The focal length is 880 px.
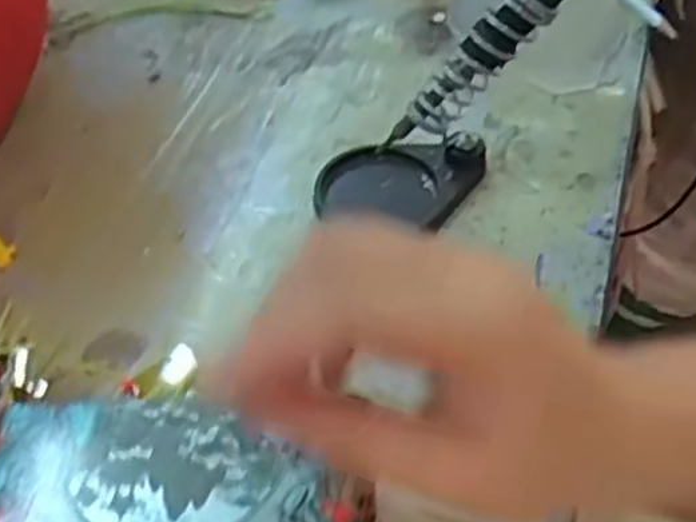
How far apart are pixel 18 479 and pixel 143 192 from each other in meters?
0.23

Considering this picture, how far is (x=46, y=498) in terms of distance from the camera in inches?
10.57

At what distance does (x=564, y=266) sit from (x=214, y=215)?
7.07 inches

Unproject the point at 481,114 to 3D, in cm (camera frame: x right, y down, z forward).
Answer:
(7.8, -8.4, 50.1)

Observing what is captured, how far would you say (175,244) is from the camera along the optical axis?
0.45 metres

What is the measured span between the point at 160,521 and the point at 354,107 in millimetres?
299

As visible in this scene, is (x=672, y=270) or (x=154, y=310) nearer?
(x=154, y=310)

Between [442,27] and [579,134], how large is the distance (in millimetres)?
123

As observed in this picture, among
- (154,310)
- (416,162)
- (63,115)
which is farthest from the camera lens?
(63,115)

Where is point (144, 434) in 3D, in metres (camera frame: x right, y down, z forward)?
(-0.061, 0.054, 0.279)

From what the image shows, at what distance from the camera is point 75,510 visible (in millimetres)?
266

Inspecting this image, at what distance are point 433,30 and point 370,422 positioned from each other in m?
0.39

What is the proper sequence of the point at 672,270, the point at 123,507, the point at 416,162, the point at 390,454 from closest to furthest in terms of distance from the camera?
the point at 390,454 → the point at 123,507 → the point at 416,162 → the point at 672,270

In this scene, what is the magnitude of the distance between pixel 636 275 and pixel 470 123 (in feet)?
2.25

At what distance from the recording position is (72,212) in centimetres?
47.4

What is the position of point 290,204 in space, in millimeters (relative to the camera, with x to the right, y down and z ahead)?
(-28, -29, 466)

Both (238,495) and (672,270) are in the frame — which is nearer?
(238,495)

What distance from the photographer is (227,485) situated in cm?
26.9

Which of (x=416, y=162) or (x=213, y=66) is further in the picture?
(x=213, y=66)

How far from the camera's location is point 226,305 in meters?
0.42

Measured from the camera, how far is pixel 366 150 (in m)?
0.47

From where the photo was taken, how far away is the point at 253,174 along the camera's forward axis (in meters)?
0.48

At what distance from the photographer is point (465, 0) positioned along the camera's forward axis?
55.9 centimetres
